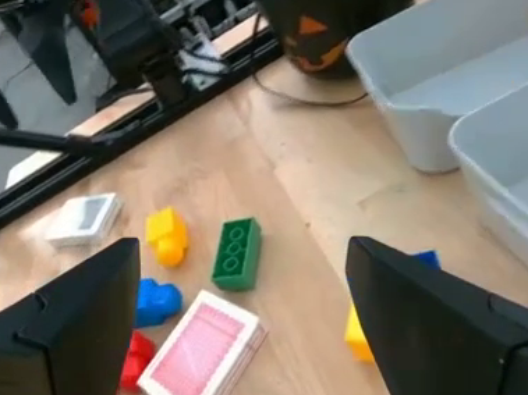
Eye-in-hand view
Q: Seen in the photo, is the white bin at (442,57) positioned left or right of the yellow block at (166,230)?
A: right
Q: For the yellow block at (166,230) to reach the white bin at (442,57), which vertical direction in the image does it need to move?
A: up
